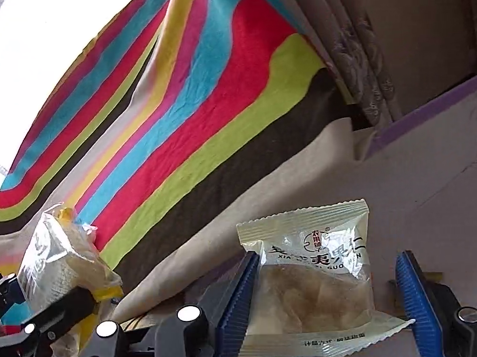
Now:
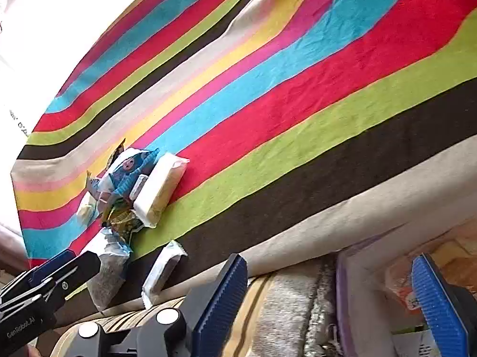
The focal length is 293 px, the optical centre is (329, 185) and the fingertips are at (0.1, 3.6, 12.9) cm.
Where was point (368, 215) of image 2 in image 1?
[189, 261]
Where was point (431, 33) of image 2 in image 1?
[252, 81]
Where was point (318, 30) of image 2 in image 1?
[182, 95]
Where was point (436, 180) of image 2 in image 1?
[233, 224]
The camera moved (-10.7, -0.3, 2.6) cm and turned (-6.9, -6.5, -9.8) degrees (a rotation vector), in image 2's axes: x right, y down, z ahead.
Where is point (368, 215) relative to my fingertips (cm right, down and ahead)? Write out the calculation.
Same point in image 1: (189, 261)
Lens distortion: too large to triangulate
Estimated depth ≈ 17.4 cm
Right of the camera = (x - centre x) · depth / focal length = (368 - 329) · 17.4 / 293 = 2.3 cm
Down from the camera = (y - centre y) · depth / focal length = (215 - 185) · 17.4 / 293 = 1.8 cm
From the fingertips = (right, down, depth) - fingertips = (2.3, 1.8, 17.4) - (0.1, 3.6, 12.9) = (2.2, -1.8, 4.5) cm
Is that point where the fingertips would close? no
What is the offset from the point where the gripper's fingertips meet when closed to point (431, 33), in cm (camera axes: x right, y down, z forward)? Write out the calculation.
Same point in image 1: (252, 81)
Lens distortion: too large to triangulate
Estimated depth ≈ 21.2 cm
Right of the camera ≈ 8.5 cm
Down from the camera ≈ -12.8 cm
From the fingertips = (right, down, depth) - fingertips = (8.5, -12.8, 21.2) - (0.1, 3.6, 12.9) = (8.4, -16.4, 8.3) cm
Is that point where the fingertips would close? no
